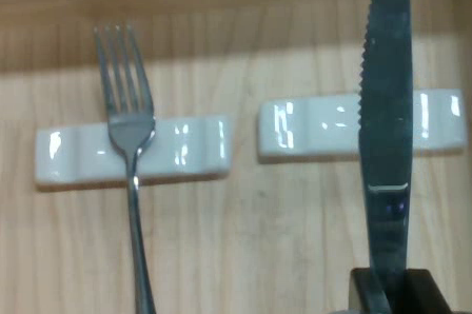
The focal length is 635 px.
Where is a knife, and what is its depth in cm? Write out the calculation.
Position in the image: (386, 117)
Endpoints: (359, 122), (412, 122)
Size in pixels = 412 - 359 = 53 px
Physical size ~ 1.4 cm
Distance = focal length * physical size / size in pixels = 635 * 1.4 / 53 = 16.8 cm
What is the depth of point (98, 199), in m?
0.350
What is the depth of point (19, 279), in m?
0.346
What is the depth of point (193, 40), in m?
0.364
